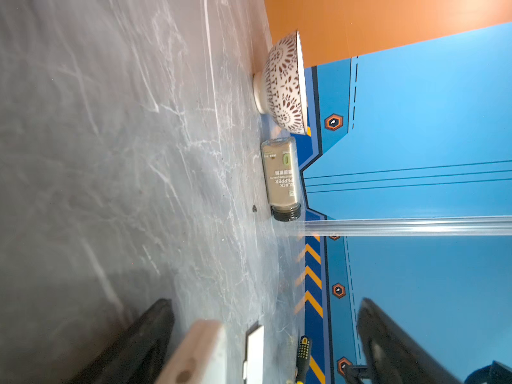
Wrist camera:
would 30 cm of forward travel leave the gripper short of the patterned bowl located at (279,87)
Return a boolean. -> false
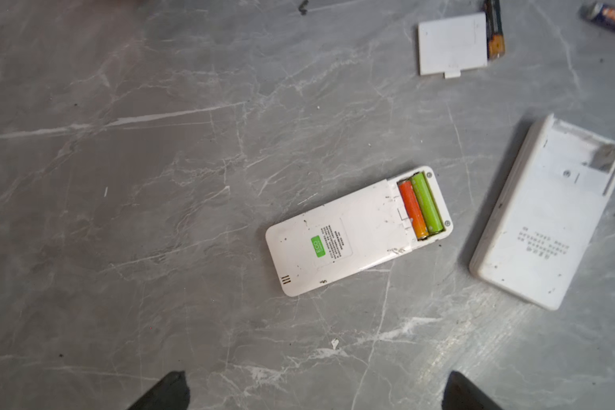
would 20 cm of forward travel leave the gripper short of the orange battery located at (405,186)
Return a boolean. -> false
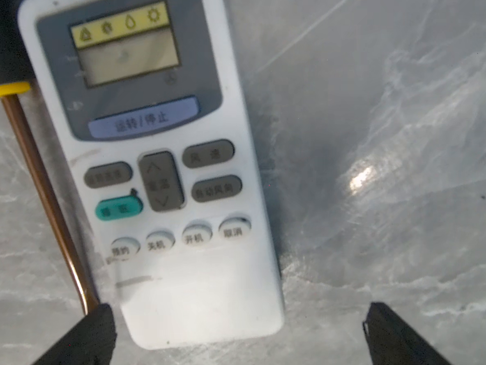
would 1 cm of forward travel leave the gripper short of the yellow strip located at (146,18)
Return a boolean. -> true
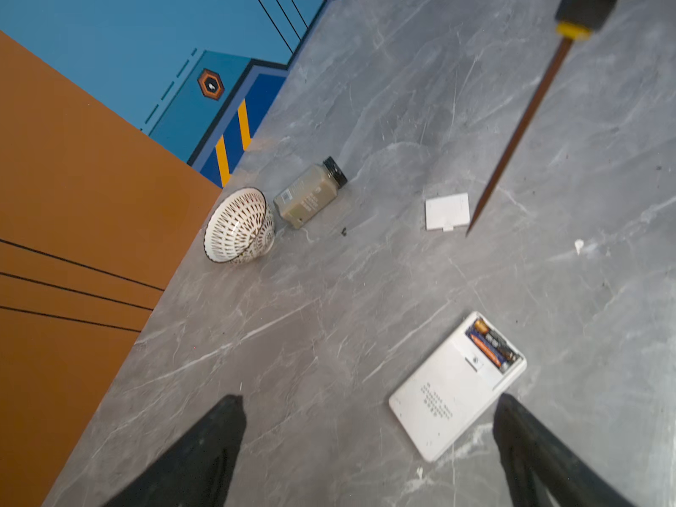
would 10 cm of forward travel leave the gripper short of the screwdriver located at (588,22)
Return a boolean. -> false
